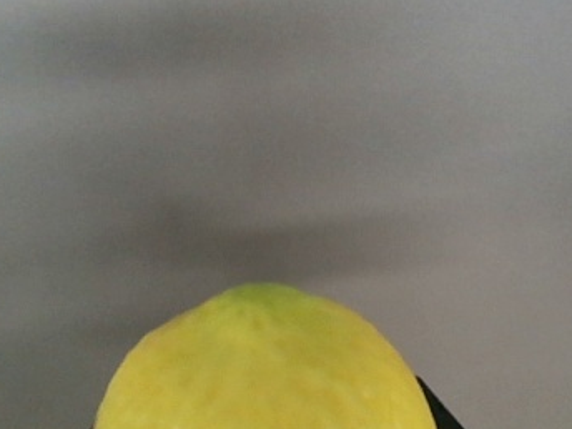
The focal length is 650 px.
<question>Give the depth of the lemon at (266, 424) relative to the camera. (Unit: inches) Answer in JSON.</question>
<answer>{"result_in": 4.0}</answer>
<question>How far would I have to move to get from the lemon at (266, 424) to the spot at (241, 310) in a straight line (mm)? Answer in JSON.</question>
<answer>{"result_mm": 26}</answer>
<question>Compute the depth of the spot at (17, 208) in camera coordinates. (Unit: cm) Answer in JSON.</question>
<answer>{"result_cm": 27.8}</answer>
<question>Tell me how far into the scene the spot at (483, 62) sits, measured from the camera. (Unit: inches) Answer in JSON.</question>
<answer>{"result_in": 9.3}</answer>
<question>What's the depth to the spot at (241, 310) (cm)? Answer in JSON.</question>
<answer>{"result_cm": 12.2}</answer>
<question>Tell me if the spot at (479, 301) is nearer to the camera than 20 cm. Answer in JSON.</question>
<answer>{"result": false}</answer>
